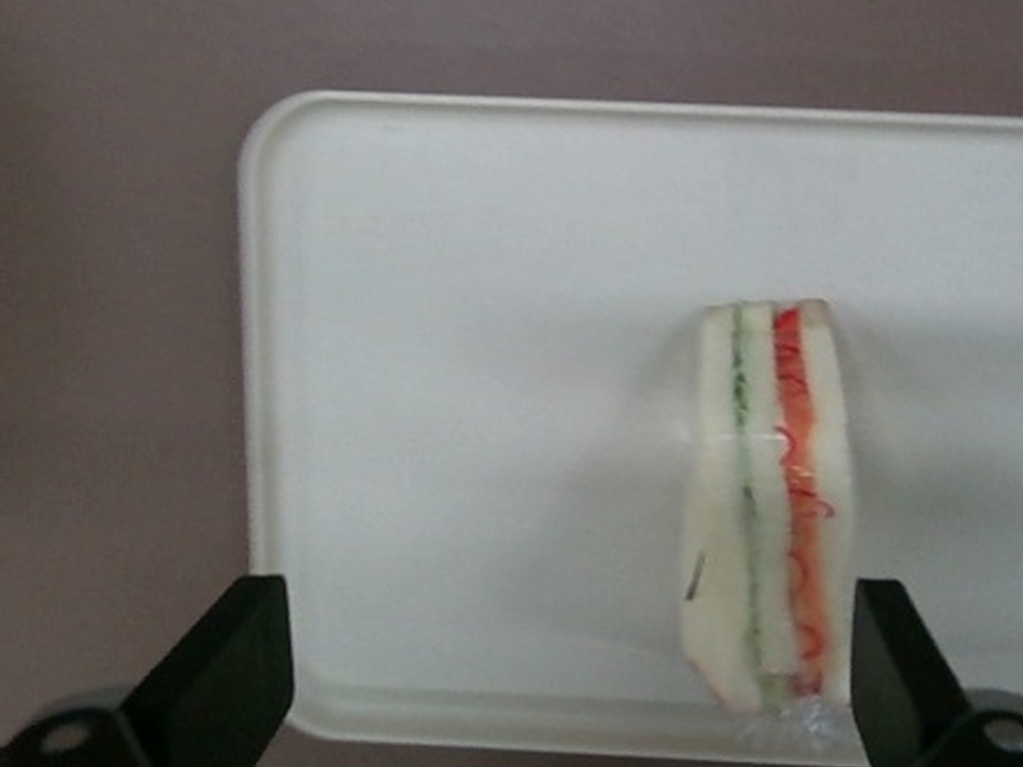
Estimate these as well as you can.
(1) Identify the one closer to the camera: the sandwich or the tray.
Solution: The sandwich.
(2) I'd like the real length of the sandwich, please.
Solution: 14.6 cm.
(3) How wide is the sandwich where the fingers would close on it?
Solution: 6.1 cm.
